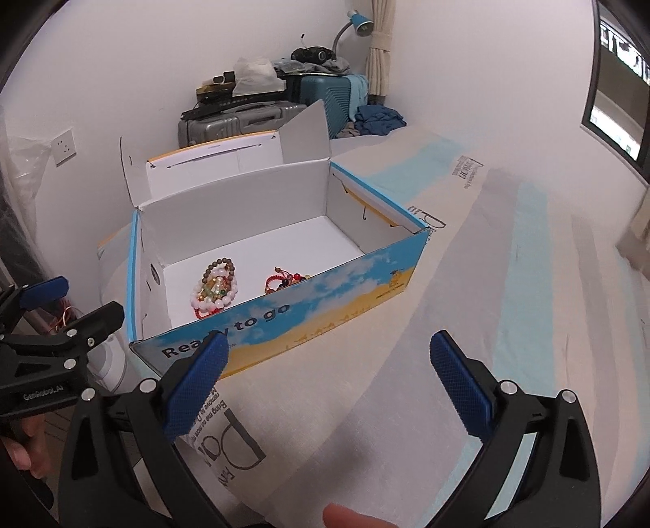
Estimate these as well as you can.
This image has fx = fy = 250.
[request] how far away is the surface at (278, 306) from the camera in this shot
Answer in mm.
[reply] About 217 millimeters.
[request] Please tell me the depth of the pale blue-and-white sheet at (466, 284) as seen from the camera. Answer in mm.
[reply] Looks like 410 millimeters.
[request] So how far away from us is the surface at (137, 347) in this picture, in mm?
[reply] 148 millimeters from the camera.
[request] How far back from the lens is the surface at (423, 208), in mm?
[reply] The surface at (423, 208) sits about 592 millimeters away.
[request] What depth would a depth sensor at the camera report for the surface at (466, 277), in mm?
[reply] That's 425 millimeters.
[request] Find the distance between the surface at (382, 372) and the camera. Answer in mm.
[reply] Approximately 279 millimeters.
